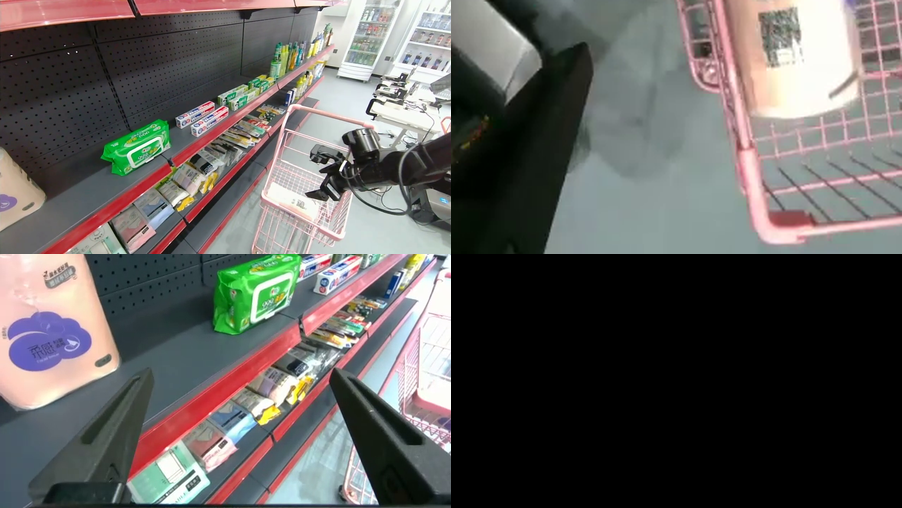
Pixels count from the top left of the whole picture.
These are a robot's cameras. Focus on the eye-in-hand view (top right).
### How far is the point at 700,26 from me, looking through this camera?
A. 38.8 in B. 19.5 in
A

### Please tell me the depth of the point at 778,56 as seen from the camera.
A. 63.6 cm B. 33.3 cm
B

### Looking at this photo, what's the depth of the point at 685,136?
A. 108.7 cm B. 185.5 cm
A

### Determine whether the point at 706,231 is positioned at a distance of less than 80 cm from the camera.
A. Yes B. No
B

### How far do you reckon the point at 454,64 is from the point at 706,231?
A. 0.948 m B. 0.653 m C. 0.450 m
B

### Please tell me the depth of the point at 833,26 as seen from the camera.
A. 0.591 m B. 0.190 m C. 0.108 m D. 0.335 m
D

